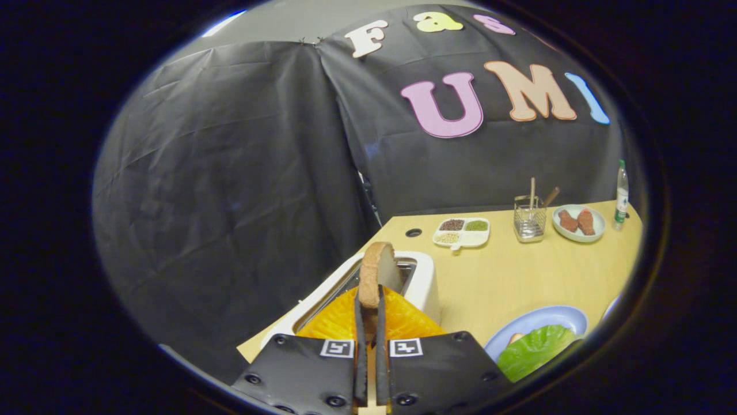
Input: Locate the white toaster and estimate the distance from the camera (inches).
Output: (423, 276), 6.5 inches
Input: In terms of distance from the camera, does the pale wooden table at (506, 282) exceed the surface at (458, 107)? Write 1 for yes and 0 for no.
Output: 0
